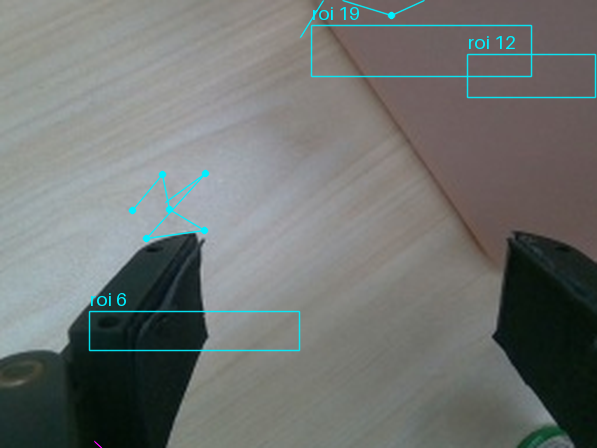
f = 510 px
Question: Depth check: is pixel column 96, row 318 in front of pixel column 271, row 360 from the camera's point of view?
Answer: Yes

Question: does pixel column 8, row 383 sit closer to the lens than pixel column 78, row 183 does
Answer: Yes

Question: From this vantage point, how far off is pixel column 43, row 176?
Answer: 170 mm

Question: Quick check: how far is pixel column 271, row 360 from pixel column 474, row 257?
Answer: 84 mm

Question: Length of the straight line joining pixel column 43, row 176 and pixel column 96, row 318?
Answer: 119 mm

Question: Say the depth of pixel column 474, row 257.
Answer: 189 mm

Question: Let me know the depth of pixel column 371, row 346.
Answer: 176 mm

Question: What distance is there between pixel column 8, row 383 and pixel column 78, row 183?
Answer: 119 mm

